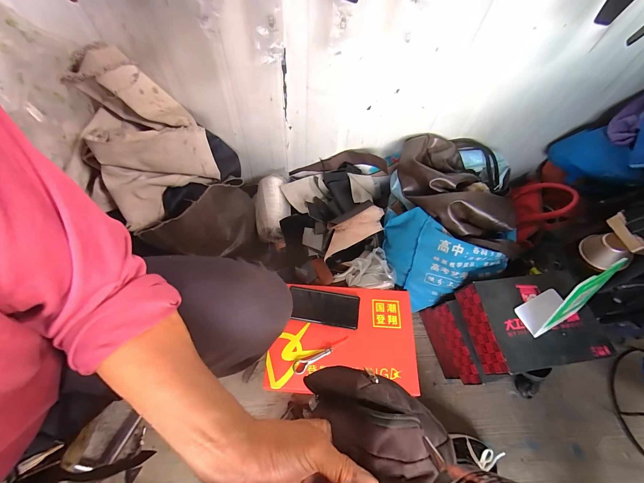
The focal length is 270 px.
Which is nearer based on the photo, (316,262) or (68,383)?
(68,383)

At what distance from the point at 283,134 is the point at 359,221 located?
268mm

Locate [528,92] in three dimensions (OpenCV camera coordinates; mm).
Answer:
(408, -295, 540)

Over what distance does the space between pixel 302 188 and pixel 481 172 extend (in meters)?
0.441

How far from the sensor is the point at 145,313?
0.263 metres

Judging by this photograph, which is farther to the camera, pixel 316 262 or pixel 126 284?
pixel 316 262

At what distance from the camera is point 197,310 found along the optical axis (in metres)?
0.306

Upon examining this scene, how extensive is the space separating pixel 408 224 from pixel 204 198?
1.340 ft

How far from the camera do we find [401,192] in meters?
0.631

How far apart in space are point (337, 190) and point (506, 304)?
0.438 metres

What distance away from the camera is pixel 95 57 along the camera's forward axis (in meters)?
0.427

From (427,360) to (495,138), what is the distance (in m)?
0.557

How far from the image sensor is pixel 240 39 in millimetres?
464

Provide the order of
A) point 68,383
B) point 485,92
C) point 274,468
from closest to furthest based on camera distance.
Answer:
1. point 274,468
2. point 68,383
3. point 485,92

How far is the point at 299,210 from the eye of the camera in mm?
661

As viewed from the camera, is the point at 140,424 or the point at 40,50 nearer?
the point at 40,50

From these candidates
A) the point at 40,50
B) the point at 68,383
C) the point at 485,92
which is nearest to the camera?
the point at 68,383

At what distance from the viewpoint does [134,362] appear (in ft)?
0.811

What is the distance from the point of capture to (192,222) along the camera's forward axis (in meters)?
0.491

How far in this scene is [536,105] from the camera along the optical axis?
566 mm

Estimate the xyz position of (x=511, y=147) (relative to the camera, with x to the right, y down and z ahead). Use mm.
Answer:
(458, -229, 663)

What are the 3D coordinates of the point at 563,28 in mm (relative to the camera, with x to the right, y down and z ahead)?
(392, -346, 443)

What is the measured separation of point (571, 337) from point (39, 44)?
1.019 meters
